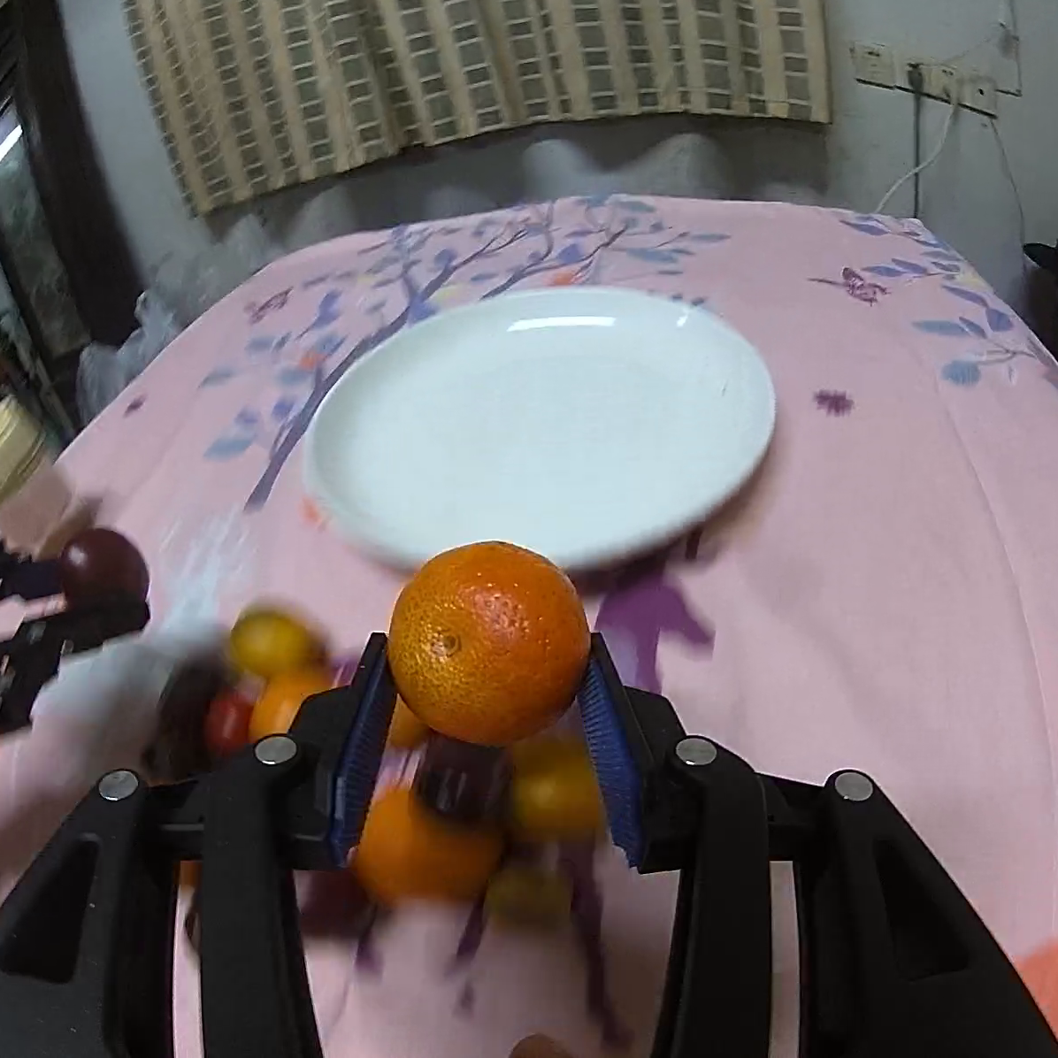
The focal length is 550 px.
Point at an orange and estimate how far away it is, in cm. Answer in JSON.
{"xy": [486, 644], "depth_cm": 10.0}
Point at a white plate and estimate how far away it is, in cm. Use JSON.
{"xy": [580, 425], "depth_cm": 30.1}
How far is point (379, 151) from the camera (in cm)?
80.2
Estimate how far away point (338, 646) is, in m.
0.229
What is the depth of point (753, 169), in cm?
80.5
